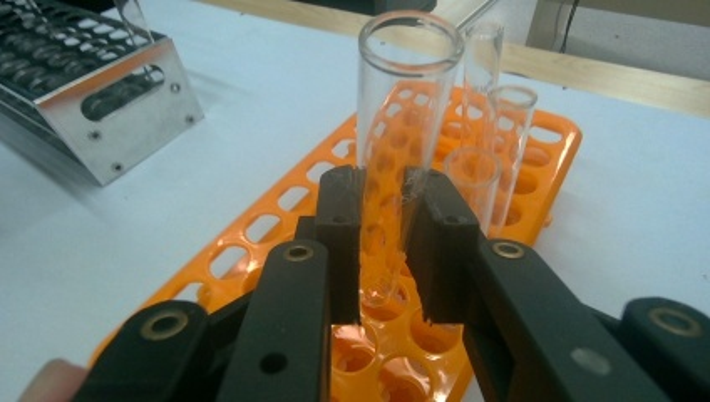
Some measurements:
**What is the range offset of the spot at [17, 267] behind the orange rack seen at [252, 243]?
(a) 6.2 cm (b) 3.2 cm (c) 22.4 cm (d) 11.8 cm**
(a) 6.2 cm

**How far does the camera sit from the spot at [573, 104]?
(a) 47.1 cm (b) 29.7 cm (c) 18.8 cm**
(b) 29.7 cm

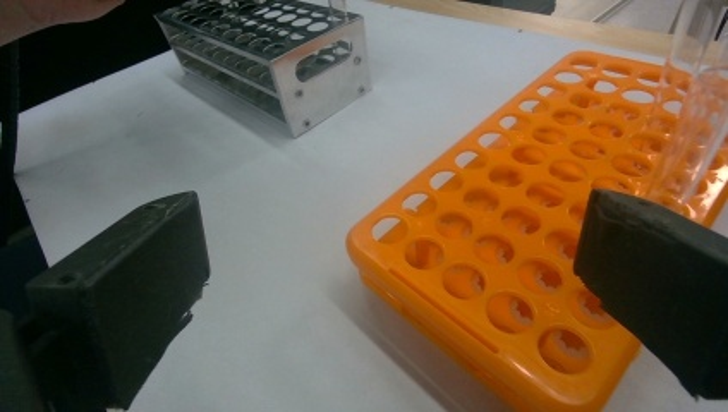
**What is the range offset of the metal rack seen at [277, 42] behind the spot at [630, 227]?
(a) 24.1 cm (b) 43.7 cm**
(a) 24.1 cm

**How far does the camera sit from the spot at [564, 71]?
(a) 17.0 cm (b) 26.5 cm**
(b) 26.5 cm

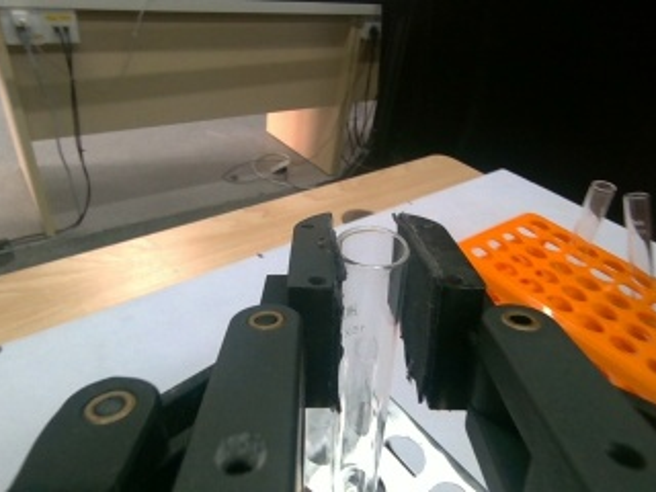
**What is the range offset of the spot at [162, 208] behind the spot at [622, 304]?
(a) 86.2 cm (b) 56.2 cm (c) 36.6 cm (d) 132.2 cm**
(d) 132.2 cm

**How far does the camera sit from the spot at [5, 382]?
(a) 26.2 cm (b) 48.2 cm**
(a) 26.2 cm

